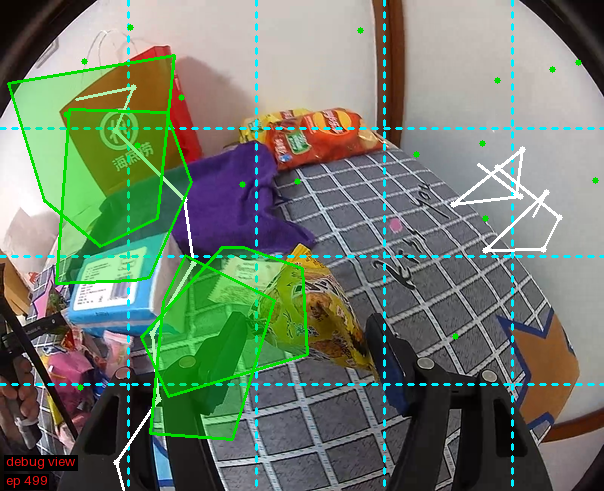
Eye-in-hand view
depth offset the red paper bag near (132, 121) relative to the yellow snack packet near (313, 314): 17.3 centimetres.
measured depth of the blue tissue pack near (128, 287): 16.5 centimetres.
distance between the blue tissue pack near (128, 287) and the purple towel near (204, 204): 18.5 centimetres.
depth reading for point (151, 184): 34.9 centimetres.
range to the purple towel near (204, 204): 31.6 centimetres.
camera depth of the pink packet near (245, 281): 20.7 centimetres.
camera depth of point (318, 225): 26.5 centimetres.
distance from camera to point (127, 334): 18.5 centimetres.
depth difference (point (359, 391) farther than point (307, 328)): 5.8 centimetres.
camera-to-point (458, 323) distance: 17.1 centimetres.
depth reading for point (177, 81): 30.5 centimetres.
